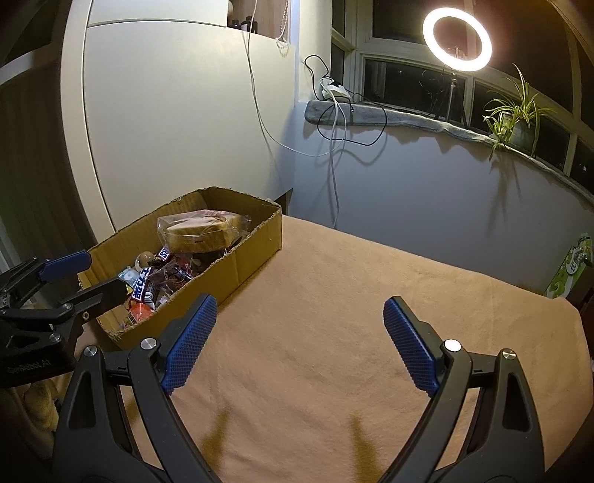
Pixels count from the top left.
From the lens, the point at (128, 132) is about 0.26 meters away.
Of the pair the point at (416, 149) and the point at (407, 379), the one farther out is the point at (416, 149).
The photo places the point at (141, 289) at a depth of 0.21 meters.
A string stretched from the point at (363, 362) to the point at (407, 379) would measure 0.05 meters.
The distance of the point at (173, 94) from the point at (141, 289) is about 0.33 meters.
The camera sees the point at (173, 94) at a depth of 0.31 meters.
